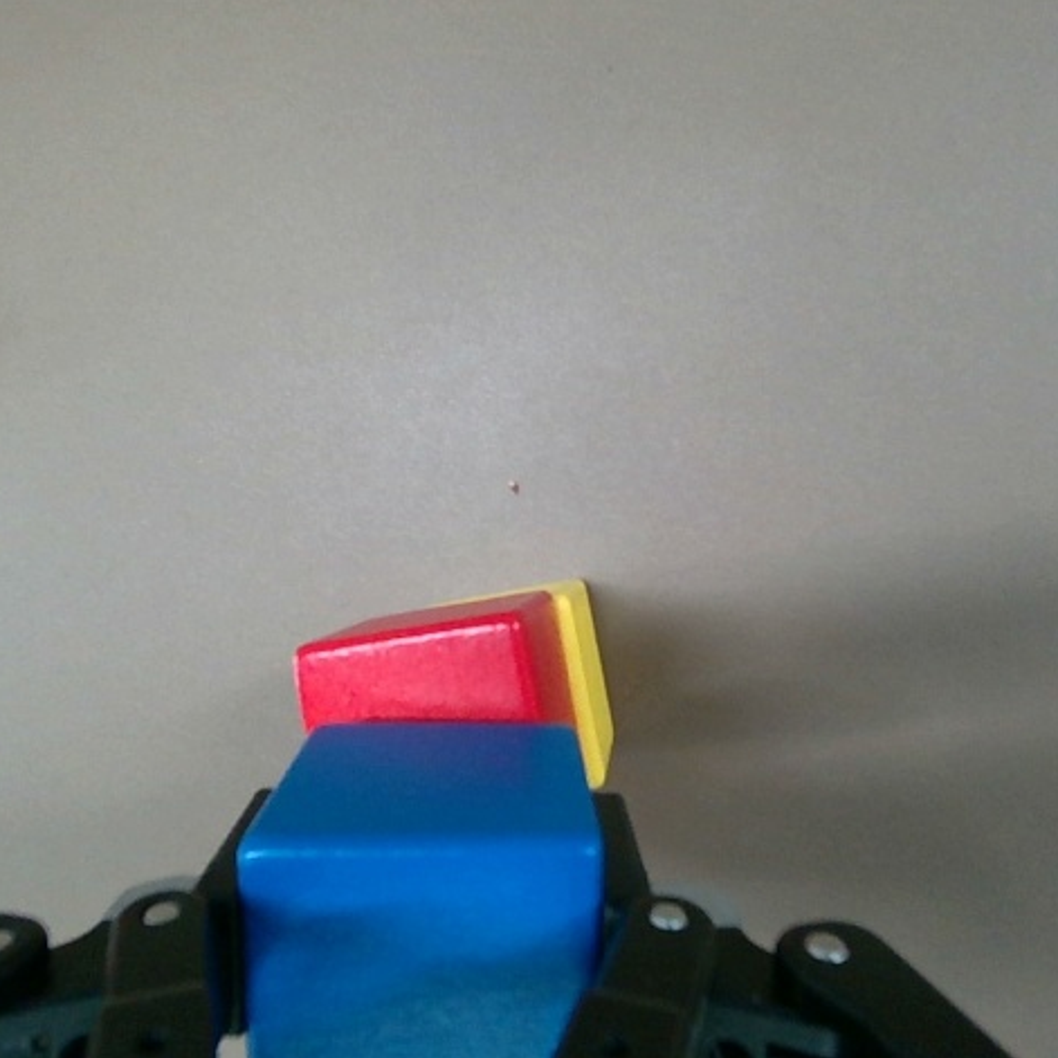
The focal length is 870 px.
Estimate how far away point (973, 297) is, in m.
0.24
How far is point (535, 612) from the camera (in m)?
0.18
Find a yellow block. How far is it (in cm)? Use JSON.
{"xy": [589, 683], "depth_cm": 22.9}
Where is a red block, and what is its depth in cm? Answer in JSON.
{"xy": [479, 661], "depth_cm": 16.2}
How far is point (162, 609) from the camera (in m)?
0.29
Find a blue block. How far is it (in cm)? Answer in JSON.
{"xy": [418, 868], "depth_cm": 11.3}
